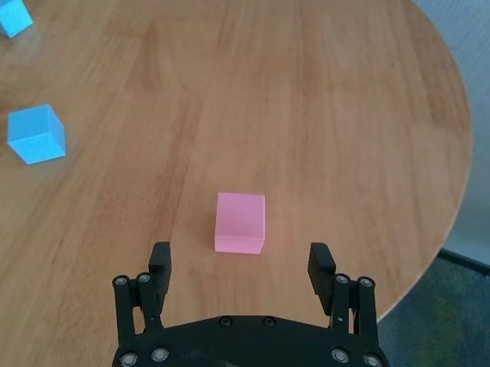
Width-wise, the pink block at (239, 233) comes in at 2.9 centimetres.
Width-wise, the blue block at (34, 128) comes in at 4.1 centimetres.
